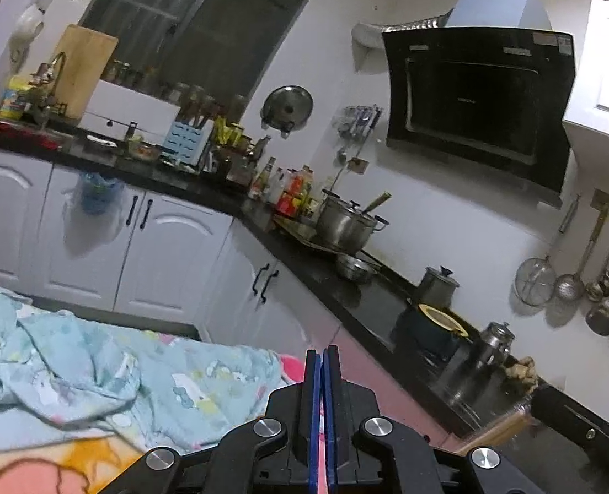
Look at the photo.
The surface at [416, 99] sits 1.333 m from the camera.
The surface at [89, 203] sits 1.080 m from the camera.
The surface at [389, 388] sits 0.663 m from the camera.
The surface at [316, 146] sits 2.110 m from the camera.
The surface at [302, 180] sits 1.731 m from the camera.
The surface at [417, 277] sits 1.333 m from the camera.
